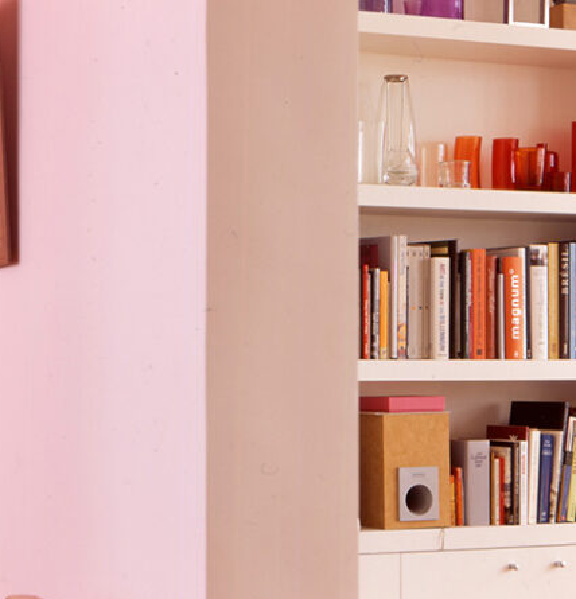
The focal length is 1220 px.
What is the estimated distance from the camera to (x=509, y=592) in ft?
11.4

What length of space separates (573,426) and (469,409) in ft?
1.04

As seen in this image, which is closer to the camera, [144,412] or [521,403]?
[144,412]

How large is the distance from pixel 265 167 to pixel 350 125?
0.54 ft

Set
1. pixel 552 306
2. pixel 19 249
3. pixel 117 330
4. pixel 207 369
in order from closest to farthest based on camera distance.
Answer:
pixel 207 369 → pixel 117 330 → pixel 19 249 → pixel 552 306

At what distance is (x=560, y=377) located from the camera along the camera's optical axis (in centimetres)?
359

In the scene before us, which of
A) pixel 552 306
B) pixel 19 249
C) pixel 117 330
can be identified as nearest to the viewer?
pixel 117 330

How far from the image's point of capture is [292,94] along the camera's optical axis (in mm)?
1853

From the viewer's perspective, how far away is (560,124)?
390 centimetres

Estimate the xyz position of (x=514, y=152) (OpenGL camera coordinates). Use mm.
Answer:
(683, 442, -3683)

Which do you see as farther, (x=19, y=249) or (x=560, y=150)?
(x=560, y=150)

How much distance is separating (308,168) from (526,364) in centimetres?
186

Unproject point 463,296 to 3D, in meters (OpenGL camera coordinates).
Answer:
(0.51, 0.01, -3.56)

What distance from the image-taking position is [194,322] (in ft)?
5.94

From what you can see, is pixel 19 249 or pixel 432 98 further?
pixel 432 98

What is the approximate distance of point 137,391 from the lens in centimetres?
203

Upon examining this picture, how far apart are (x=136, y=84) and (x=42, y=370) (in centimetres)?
71

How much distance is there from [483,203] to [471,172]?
6.4 inches

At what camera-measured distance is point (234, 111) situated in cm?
181

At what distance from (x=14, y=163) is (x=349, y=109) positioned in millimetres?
1039

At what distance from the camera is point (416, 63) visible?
3703mm

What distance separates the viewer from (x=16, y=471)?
8.68 ft

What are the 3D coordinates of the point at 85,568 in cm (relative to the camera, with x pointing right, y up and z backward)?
(-38, -50, -229)
